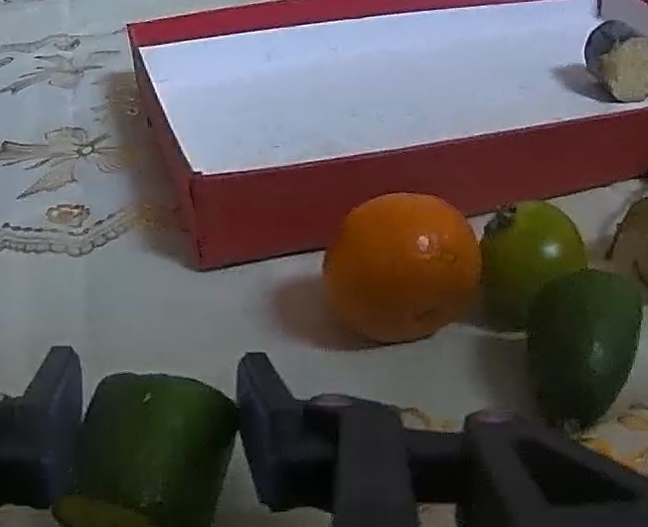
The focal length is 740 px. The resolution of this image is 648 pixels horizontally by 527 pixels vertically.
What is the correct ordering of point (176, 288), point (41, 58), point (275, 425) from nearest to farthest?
point (275, 425) < point (176, 288) < point (41, 58)

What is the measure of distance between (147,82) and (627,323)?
0.22 meters

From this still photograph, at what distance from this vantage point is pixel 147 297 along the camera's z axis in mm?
232

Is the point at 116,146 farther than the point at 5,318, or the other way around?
the point at 116,146

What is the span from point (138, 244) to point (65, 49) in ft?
0.81

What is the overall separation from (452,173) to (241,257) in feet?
0.25

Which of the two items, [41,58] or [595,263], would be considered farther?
[41,58]

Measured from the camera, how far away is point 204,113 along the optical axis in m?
0.34

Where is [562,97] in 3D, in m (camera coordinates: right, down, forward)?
(0.123, -0.080, 0.357)

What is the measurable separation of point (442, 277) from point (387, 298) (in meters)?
0.02

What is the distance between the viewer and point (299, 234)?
0.801ft

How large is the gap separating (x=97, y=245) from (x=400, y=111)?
15.8 centimetres

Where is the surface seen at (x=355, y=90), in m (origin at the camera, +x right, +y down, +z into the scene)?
(0.017, -0.084, 0.359)

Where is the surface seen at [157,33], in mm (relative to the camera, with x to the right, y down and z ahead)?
(-86, -121, 370)

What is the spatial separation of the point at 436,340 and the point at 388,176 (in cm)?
5.9

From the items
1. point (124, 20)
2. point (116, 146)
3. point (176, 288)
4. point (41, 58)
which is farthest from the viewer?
point (124, 20)

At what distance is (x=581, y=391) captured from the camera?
0.17 m

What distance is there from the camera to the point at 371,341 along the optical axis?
8.42 inches

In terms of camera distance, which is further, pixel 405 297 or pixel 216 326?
pixel 216 326

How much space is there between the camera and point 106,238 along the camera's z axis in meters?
0.26

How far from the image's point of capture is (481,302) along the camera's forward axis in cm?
22.2

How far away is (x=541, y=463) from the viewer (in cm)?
9.1

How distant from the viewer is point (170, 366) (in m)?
0.20
